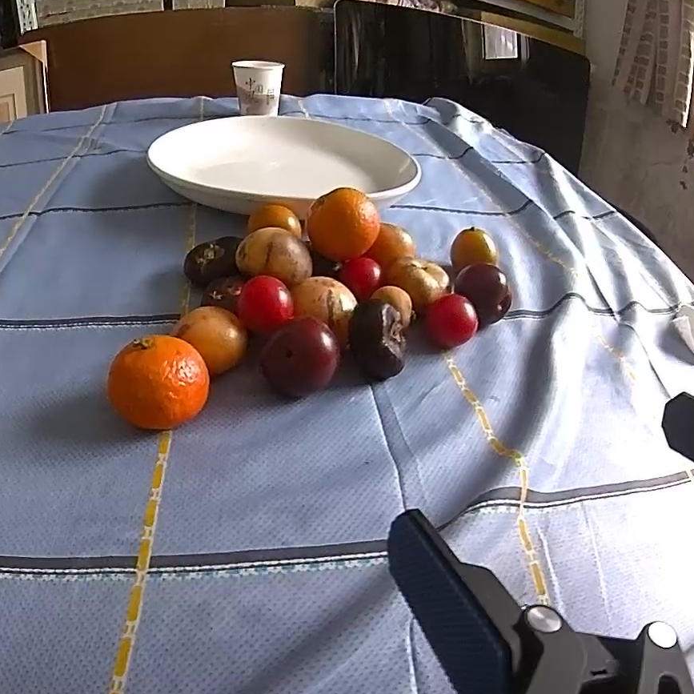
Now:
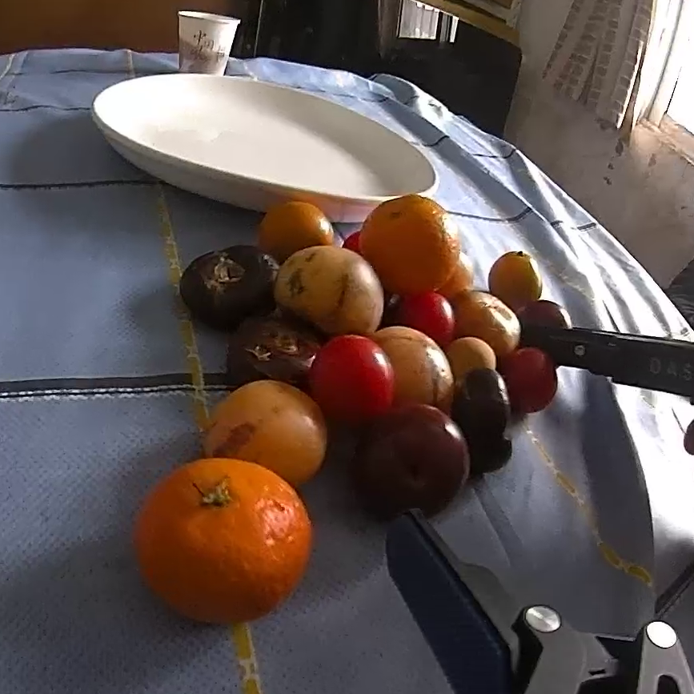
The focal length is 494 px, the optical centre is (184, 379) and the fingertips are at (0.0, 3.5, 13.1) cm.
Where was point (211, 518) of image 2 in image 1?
[139, 354]
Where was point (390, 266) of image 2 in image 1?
[320, 240]
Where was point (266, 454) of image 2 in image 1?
[193, 341]
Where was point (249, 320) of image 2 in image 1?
[218, 279]
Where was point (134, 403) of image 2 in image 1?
[140, 329]
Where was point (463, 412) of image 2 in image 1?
[353, 330]
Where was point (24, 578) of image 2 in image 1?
[53, 409]
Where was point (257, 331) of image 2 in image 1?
[219, 284]
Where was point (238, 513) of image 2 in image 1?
[154, 353]
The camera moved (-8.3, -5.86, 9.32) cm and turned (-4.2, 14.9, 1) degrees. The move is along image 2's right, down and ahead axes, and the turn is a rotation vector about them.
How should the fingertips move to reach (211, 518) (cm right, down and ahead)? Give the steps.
In image 1: (139, 354)
Lens distortion: small
With the camera's turn undone = (139, 354) rotated by (4.2, -14.9, -1) degrees = (2, 317)
Disparity in x = 2 - 211 = -209 px
Pixels from centre = 2 - 184 = -182 px
Depth = (focal length × move right - pixels from centre × move ahead) / disparity = (494 × (-8.3) - (-182) × 9.32) / (-209) = (-4100.2 - (-1696.24)) / (-209) = -2403.96 / (-209) = 11.5 cm
Right of the camera = (x - centre x) × depth / focal length = (211 - 184) × 11.5 / 494 = 0.6 cm
Down from the camera = (y - centre y) × depth / focal length = (518 - 379) × 11.5 / 494 = 3.2 cm
Offset = (right, down, depth) - fingertips = (0.6, 3.2, 11.5) - (0.0, 3.5, 13.1) = (0.6, -0.3, -1.6) cm
Is that point where the fingertips would close? yes
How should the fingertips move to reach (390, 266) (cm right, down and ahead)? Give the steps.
In image 1: (320, 240)
Lens distortion: significant, but it mostly cancels in the depth
With the camera's turn undone = (320, 240) rotated by (4.2, -14.9, -1) degrees = (187, 204)
Disparity in x = 187 - 390 = -203 px
Pixels from centre = 187 - 184 = 3 px
Depth = (focal length × move right - pixels from centre × move ahead) / disparity = (494 × (-8.3) - 3 × 9.32) / (-203) = (-4100.2 - 27.96) / (-203) = -4128.16 / (-203) = 20.3 cm
Right of the camera ≈ 9.2 cm
Down from the camera ≈ -5.0 cm
Offset = (right, down, depth) - fingertips = (9.2, -5.0, 20.3) - (0.0, 3.5, 13.1) = (9.2, -8.5, 7.2) cm
Is that point where the fingertips would close? no
